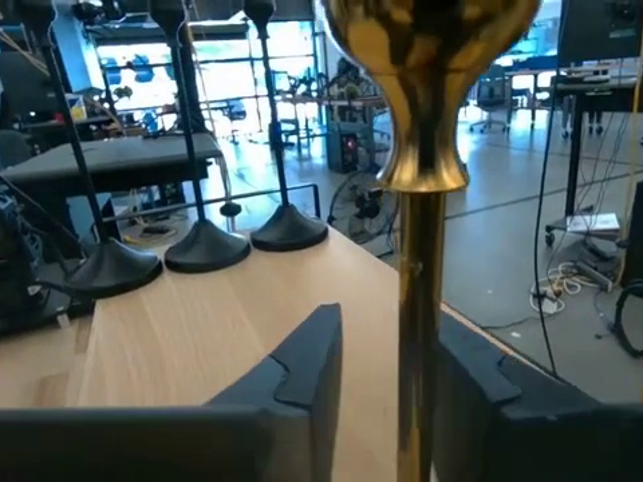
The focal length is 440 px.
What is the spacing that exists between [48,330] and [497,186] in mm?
4094

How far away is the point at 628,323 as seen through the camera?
1837 millimetres

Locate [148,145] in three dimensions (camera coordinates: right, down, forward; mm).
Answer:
(-449, -249, 1141)

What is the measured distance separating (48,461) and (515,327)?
2.16 m

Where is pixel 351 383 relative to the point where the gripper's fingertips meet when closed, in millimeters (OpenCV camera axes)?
(0, 47, 92)

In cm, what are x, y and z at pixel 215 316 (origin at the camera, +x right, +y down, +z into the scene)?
(-6.6, 4.7, 27.1)

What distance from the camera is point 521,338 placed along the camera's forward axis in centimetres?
187.4

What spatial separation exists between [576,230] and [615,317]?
86.2cm

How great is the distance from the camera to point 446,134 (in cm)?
6.3

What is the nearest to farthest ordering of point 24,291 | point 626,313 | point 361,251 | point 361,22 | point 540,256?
point 361,22 < point 361,251 < point 24,291 < point 626,313 < point 540,256

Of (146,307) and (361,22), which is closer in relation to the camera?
(361,22)

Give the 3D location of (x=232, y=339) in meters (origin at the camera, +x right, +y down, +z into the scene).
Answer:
(-0.050, 0.055, 0.245)

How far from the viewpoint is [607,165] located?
3628 mm

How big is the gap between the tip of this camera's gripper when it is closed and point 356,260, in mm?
221

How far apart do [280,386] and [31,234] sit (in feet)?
2.08

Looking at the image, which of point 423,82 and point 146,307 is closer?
point 423,82

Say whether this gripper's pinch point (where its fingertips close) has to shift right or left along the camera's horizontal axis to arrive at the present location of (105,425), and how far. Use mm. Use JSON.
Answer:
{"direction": "left", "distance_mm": 32}

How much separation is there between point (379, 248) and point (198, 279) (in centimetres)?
267.2

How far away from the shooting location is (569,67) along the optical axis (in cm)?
241.8

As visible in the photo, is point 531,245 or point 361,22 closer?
point 361,22

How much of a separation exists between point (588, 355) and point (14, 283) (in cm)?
191.1

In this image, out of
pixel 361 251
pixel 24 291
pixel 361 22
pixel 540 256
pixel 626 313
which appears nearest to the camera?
pixel 361 22

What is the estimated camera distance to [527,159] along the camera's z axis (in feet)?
16.21

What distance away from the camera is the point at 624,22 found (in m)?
2.06

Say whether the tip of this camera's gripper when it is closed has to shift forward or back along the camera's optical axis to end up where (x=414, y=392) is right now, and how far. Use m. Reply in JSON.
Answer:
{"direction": "back", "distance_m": 0.028}

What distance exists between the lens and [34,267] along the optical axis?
59.6 centimetres

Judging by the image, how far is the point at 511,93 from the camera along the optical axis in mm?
5166
